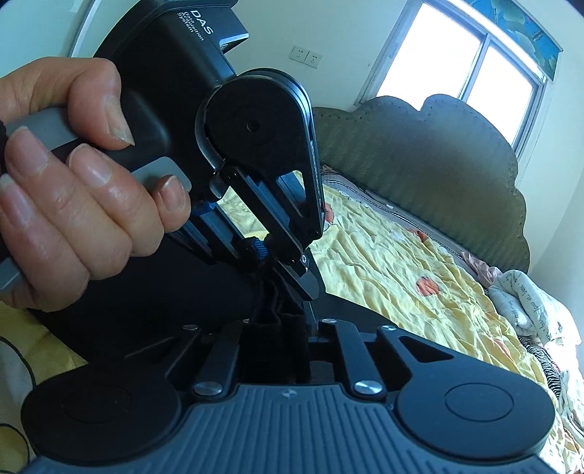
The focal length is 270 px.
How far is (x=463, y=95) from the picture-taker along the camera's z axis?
4.127ft

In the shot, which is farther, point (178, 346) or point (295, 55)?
point (295, 55)

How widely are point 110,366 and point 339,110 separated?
1545 mm

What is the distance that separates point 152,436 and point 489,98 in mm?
2047

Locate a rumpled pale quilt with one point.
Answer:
(529, 306)

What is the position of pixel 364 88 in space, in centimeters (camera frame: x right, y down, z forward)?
(42.2, -89.7, 133.2)

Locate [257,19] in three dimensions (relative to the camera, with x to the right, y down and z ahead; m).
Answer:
(-0.193, -1.352, 1.210)

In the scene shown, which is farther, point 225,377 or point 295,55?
point 295,55

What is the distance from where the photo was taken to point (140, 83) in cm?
8.2

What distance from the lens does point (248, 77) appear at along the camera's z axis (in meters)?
0.08

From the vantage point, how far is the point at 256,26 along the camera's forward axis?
1.23 metres

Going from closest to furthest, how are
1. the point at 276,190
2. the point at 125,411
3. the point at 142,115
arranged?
the point at 125,411, the point at 142,115, the point at 276,190

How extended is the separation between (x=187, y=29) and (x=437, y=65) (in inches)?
71.57

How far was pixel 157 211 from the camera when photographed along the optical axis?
3.66 inches

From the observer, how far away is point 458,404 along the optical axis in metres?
0.04

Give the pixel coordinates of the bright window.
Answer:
(456, 62)

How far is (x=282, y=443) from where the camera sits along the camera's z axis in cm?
4.1

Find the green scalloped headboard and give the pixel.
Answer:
[420, 153]

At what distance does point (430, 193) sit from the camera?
1451 mm

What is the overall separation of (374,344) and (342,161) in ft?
4.86
